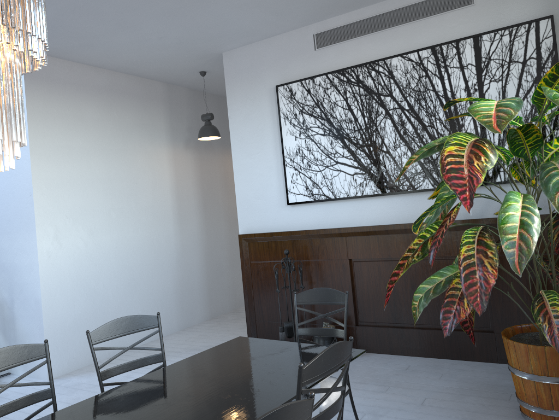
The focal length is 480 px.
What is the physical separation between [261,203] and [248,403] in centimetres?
344

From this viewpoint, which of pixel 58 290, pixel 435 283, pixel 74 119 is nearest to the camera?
pixel 435 283

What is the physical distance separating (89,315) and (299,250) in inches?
94.2

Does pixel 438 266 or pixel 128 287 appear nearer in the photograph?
pixel 438 266

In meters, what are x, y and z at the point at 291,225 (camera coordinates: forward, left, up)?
(5.13, -0.13, -0.36)

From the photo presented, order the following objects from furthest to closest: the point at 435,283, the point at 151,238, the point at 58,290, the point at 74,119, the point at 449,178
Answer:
the point at 151,238 > the point at 74,119 > the point at 58,290 > the point at 435,283 > the point at 449,178

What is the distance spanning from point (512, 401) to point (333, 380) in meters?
1.44

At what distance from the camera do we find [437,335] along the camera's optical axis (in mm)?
4315

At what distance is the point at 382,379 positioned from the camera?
3.96 metres

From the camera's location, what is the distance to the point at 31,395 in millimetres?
2272

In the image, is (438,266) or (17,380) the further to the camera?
(438,266)

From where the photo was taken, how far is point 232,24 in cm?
475

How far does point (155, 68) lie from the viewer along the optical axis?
19.4 ft

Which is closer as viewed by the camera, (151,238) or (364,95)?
(364,95)

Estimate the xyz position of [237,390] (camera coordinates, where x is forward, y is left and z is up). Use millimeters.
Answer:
(2126, 186, -876)

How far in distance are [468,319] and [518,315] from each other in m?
0.79

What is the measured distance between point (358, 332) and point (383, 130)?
195 cm

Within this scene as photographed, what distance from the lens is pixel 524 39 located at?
3.90 meters

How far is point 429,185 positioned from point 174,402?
120 inches

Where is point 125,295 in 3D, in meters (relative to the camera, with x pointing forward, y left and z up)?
(5.66, 1.80, -1.22)

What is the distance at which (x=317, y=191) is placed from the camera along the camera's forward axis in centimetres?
492

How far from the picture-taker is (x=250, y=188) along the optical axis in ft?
17.7

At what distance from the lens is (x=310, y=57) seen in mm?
4969
